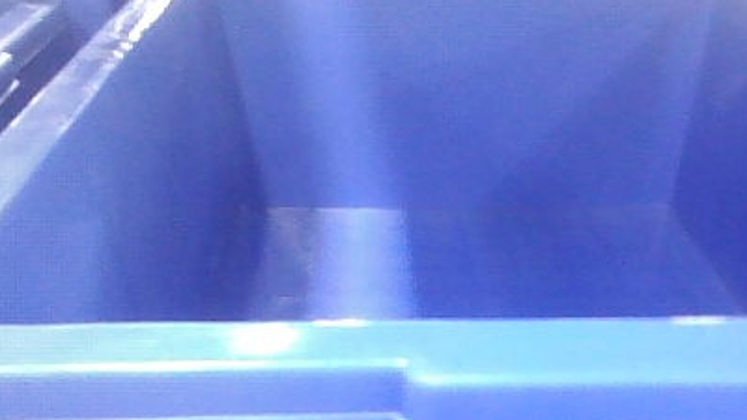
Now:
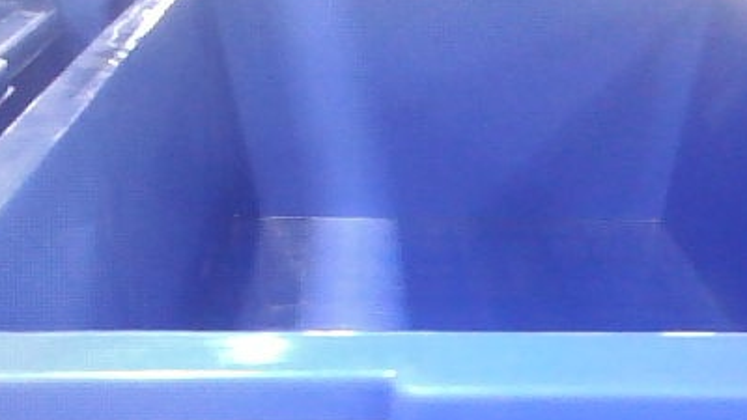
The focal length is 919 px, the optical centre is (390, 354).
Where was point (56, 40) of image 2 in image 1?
[60, 32]
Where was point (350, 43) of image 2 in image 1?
[355, 32]
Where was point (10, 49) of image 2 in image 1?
[14, 43]
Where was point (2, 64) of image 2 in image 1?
[7, 58]
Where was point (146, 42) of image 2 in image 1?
[150, 33]
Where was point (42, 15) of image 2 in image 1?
[45, 8]
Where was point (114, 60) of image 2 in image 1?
[119, 52]
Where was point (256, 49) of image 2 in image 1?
[261, 39]
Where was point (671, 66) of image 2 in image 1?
[679, 51]
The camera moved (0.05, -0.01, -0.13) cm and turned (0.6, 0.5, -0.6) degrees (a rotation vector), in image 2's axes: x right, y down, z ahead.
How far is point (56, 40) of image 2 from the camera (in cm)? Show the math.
Same point in image 1: (60, 32)
Lens distortion: small
With the camera's turn undone = (60, 32) rotated by (-0.6, -0.5, 0.6) degrees = (55, 38)
Parallax in y = 38 - 40 = -2 px, too small to triangulate
Estimated depth ≈ 46.9 cm
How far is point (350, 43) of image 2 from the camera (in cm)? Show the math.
Same point in image 1: (355, 32)
Lens distortion: small
With the camera's turn undone = (355, 32) rotated by (-0.6, -0.5, 0.6) degrees = (350, 42)
Parallax in y = 42 - 43 = -1 px, too small to triangulate
Estimated depth ≈ 59.9 cm
